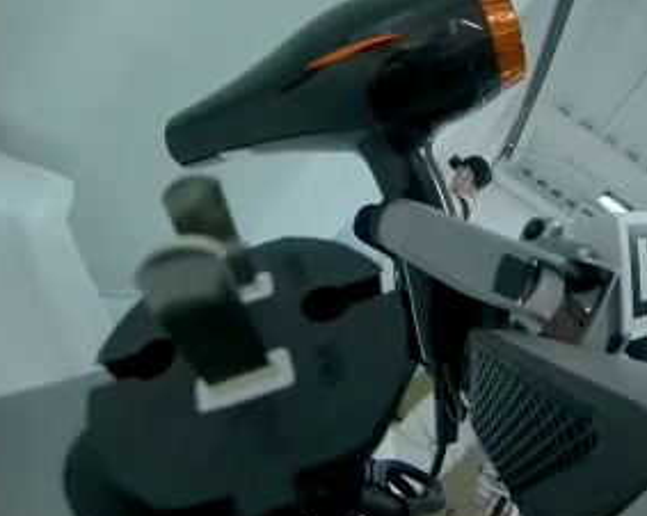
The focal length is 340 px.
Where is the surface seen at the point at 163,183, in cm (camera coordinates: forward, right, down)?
(78.5, -38.3, -16.2)

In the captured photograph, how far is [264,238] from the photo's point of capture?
1269 millimetres

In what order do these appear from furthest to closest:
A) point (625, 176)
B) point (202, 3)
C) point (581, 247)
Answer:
1. point (625, 176)
2. point (202, 3)
3. point (581, 247)

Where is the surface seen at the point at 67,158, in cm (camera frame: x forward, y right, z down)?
(56.0, -47.9, -15.8)

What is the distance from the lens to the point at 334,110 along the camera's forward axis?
165 millimetres

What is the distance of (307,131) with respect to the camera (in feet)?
0.595

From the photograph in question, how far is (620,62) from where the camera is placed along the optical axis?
1.577 m

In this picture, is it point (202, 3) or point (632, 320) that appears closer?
point (632, 320)

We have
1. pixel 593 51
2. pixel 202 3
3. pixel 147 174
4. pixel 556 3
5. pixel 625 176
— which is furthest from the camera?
pixel 625 176

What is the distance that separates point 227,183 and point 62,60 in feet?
1.902

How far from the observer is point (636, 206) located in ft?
8.615

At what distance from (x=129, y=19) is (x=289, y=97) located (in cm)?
50.5

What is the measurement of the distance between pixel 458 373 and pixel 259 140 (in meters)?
0.184

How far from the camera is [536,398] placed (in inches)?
2.60

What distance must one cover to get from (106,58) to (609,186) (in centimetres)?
402.4

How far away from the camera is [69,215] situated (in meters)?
0.652

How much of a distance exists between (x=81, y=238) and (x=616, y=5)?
2696 millimetres

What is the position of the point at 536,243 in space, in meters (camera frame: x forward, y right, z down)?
(0.194, 0.133, -0.005)

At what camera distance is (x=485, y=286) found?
0.148m

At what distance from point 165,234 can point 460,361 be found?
88.9cm

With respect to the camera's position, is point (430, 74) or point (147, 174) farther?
point (147, 174)

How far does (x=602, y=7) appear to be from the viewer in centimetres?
130.7

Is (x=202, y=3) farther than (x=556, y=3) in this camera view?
No
